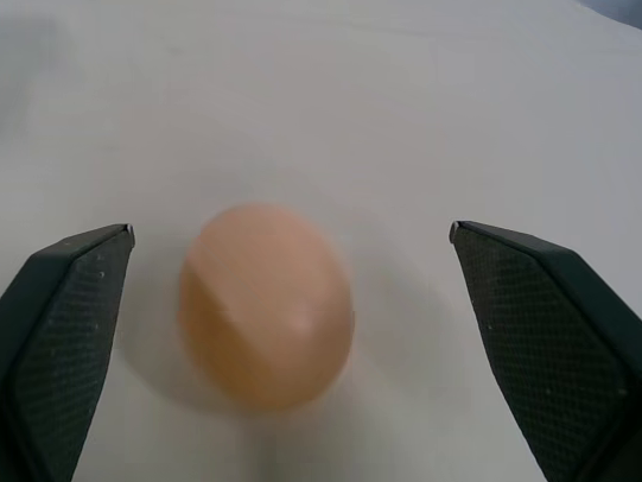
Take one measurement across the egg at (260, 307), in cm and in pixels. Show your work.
True size ~ 4.2 cm
Edges: (179, 307), (353, 307)
Size in pixels = 353 - 179 = 174 px
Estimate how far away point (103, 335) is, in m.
0.085
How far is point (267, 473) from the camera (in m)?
0.102
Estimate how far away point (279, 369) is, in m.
0.101
